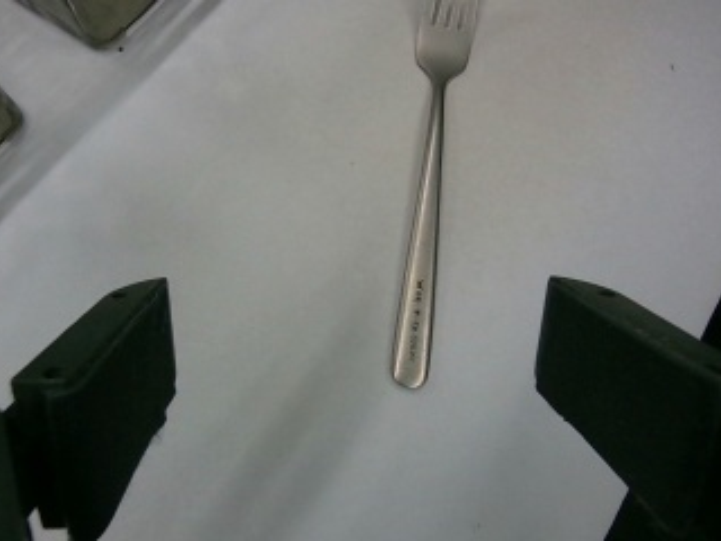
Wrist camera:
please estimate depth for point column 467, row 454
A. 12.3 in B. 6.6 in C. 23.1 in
B
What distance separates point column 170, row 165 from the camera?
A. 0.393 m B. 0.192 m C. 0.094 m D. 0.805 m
B
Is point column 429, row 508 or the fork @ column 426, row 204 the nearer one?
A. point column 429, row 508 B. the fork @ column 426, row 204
A
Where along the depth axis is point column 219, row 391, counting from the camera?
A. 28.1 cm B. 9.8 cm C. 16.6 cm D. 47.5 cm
C
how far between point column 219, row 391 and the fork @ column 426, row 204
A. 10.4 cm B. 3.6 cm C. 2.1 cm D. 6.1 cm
A
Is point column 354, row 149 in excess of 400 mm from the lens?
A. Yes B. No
B
